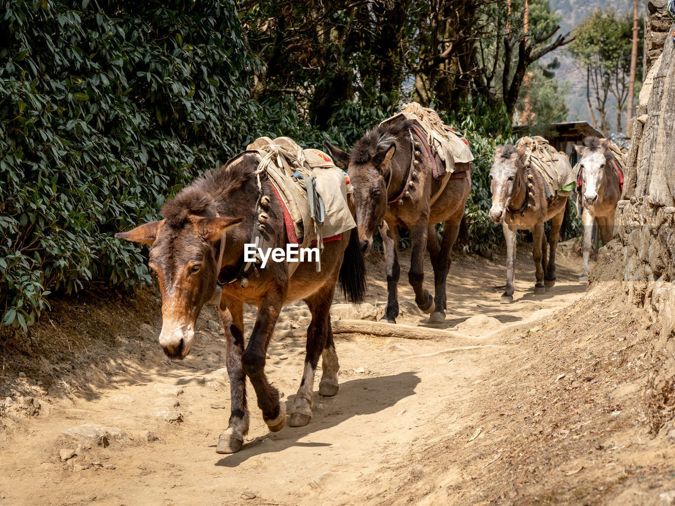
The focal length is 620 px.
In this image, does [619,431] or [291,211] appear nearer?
[619,431]

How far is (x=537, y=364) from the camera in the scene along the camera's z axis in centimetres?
444

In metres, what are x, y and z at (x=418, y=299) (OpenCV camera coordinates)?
(1.01, 0.57, 7.67)

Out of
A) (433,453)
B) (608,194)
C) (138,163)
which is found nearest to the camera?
(433,453)

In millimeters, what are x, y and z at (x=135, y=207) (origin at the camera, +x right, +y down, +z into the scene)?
(-1971, -442, 6044)

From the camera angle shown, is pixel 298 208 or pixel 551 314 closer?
pixel 298 208

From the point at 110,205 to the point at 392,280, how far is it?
3.37 m

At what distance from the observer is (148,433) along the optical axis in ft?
14.8

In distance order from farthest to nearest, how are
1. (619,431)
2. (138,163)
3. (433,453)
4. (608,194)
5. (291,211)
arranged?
(608,194)
(138,163)
(291,211)
(433,453)
(619,431)

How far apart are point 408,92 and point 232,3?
6.68 meters

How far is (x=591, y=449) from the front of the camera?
2.53m

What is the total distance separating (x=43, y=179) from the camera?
5.01 m

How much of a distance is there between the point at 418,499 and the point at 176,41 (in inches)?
219

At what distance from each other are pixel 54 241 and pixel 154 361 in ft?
5.21

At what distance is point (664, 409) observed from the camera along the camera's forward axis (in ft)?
8.12

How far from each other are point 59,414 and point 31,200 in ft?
5.47

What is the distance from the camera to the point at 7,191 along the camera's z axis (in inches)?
186

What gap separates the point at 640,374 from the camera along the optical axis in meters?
3.07

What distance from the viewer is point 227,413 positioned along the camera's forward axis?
5.16m

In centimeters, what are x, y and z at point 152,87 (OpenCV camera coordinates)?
(-188, -168, 629)

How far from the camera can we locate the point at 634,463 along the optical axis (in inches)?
88.6

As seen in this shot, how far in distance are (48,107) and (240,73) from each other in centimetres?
341

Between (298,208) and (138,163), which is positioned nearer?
(298,208)
